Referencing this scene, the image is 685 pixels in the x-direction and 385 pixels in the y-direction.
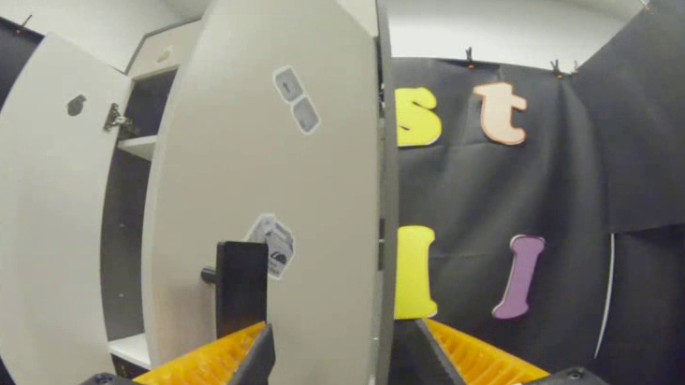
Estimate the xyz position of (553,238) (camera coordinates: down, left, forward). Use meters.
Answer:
(0.142, -0.620, 0.711)

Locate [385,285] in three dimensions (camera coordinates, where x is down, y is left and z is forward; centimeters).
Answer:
(11.7, -4.8, 31.5)

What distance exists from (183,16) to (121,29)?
1.991ft

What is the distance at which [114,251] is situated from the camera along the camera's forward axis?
43.8 cm

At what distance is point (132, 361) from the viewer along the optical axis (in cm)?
35.4

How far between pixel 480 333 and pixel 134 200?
957mm

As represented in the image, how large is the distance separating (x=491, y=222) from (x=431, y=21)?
1.01 meters

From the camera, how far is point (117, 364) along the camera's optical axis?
0.37 meters

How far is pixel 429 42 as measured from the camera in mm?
1029

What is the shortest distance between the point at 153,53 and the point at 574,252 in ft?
3.98

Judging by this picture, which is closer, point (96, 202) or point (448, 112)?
point (96, 202)

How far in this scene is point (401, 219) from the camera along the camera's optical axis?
82.2 centimetres

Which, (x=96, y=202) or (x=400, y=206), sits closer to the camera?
(x=96, y=202)

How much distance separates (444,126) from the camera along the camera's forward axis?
88.0 centimetres

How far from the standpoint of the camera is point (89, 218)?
380mm

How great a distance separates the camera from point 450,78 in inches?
36.81

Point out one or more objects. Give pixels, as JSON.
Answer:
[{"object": "dark upright door handle", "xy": [240, 286]}]

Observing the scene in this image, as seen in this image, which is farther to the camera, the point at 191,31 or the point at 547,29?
the point at 547,29
